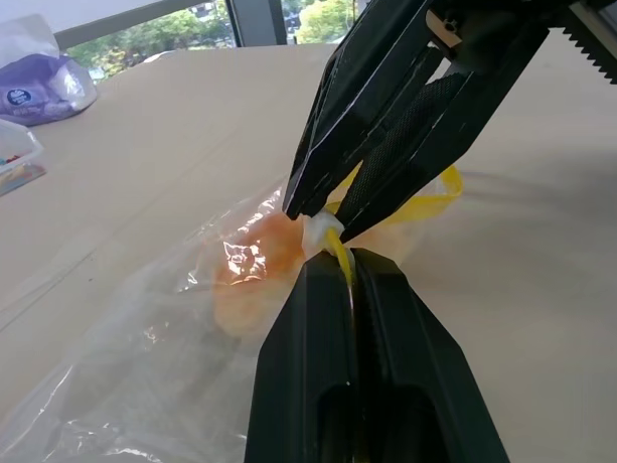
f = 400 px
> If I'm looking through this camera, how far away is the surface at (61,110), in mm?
about 464 millimeters
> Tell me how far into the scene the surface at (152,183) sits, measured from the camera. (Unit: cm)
about 31.0 centimeters
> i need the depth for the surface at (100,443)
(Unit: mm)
about 146 millimeters
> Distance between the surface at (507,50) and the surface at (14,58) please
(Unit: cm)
about 56.4 centimeters
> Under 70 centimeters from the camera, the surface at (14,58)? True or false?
true
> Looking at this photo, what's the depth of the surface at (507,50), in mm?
about 105 millimeters
